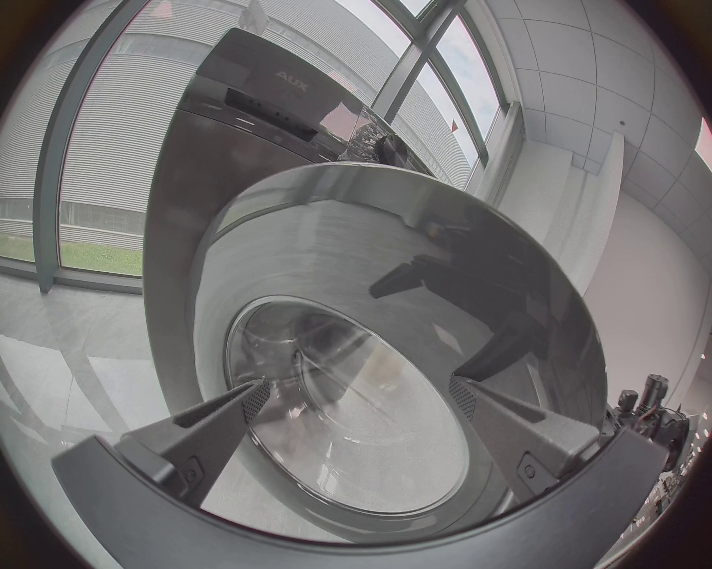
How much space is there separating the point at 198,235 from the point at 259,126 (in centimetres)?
15.1

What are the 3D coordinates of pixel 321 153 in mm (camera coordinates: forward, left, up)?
(223, 45, 173)

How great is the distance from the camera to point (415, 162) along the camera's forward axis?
12.65 inches

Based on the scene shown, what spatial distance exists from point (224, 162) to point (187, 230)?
0.311ft

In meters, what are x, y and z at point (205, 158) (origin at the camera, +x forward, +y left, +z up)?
(0.155, 0.167, 0.139)

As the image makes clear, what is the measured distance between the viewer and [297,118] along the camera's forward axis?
180mm

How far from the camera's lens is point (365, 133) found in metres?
0.237

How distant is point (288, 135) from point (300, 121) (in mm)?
23

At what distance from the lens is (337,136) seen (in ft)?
0.715

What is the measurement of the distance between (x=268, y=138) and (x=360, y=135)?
0.128m

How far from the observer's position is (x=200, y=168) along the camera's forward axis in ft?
0.516

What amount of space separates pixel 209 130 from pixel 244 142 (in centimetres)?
4.4

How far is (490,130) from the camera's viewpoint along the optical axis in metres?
1.541

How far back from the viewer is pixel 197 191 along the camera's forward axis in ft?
0.553

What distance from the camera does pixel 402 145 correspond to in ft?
0.901

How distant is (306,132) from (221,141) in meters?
0.102

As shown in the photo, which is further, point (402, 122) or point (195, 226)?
point (402, 122)

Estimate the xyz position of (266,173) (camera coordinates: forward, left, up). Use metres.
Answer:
(0.203, 0.110, 0.136)

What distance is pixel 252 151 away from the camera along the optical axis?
0.180m
